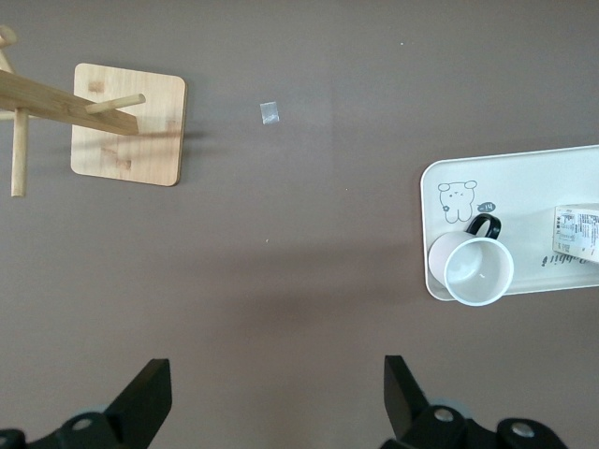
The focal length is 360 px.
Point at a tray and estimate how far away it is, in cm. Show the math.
Pixel: (518, 187)
Opposite edges: (506, 155), (519, 293)
Size in the image = √((519 − 506)² + (293 − 155)²) = 139 px
True size ≈ 21.8 cm
Distance from the camera = focal length × true size / size in the image = 360 × 21.8 / 139 = 56.5 cm
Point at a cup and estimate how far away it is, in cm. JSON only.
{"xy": [473, 266], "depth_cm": 57.0}
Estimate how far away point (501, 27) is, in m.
0.519
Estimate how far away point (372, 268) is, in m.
0.570
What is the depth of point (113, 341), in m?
0.588
